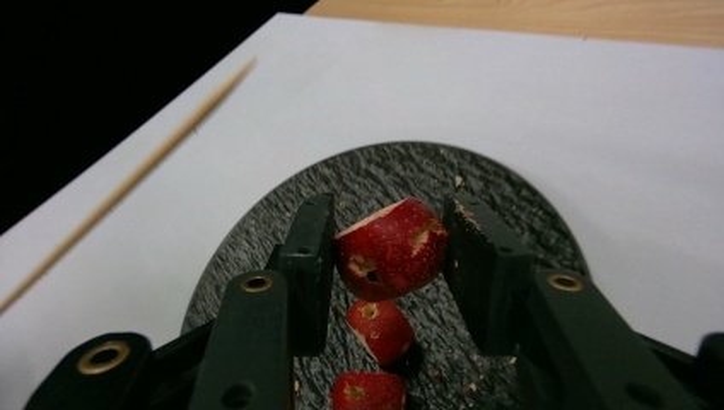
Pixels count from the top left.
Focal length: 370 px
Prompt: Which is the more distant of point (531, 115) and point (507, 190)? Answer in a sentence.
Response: Checking point (531, 115) against point (507, 190), the farther from the camera turns out to be point (531, 115).

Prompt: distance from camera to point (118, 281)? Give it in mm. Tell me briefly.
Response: Point (118, 281) is at a depth of 296 mm.

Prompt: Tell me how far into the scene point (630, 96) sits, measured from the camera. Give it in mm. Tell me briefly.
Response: Along the camera's viewing axis, point (630, 96) is 224 mm out.

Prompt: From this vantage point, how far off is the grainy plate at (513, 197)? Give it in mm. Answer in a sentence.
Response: The distance from the camera to the grainy plate at (513, 197) comes out to 186 mm.

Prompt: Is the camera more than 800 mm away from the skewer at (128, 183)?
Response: no

